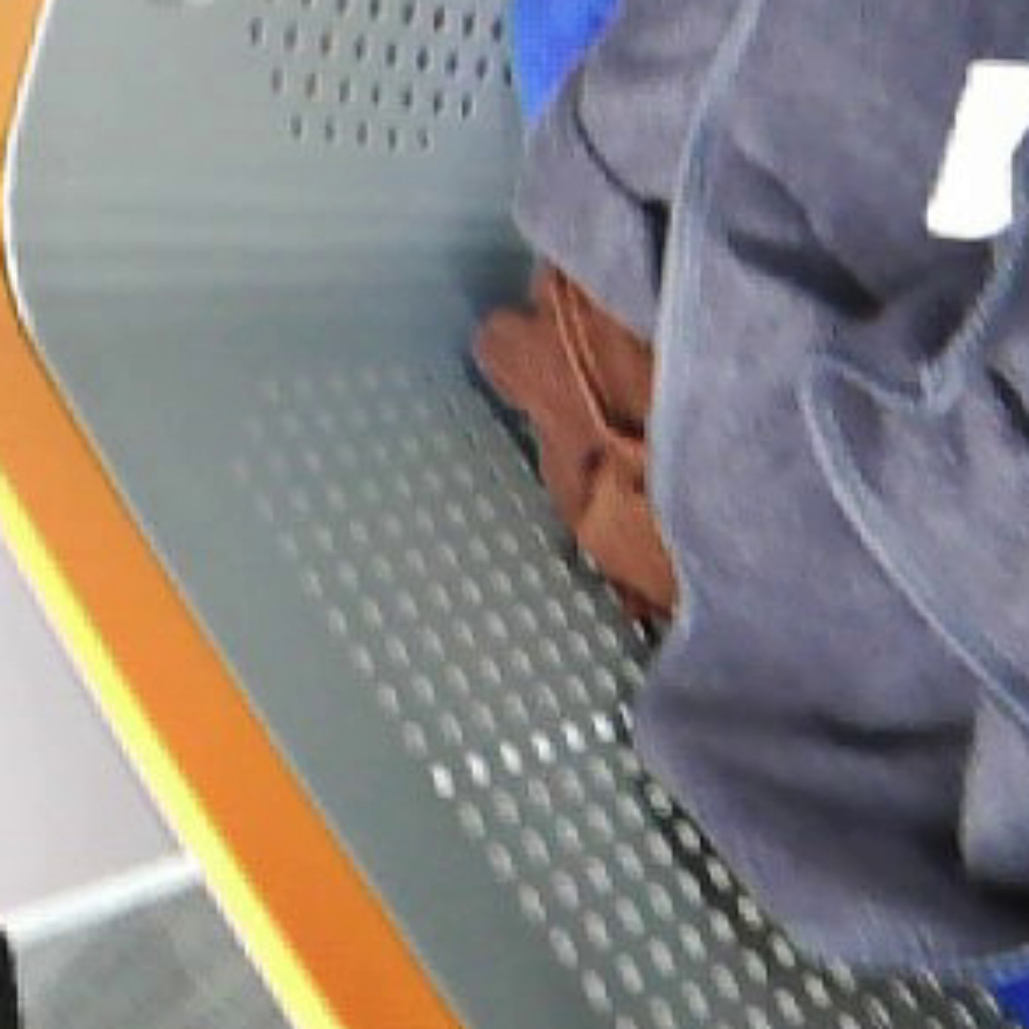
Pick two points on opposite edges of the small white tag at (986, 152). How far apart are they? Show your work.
True size: about 2.7 cm
Endpoints: (960, 239), (1014, 65)
Apparent size = sqrt((1014 - 960)^2 + (239 - 65)^2) = 182 px
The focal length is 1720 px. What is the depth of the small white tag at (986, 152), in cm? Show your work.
Distance = focal length * true size / apparent size = 1720 * 2.7 / 182 = 25.5 cm
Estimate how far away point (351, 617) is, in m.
0.361
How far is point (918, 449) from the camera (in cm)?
33.9
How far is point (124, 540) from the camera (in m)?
0.343
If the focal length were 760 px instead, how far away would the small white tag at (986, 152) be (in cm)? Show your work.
Distance = focal length * true size / apparent size = 760 * 2.7 / 182 = 11.3 cm
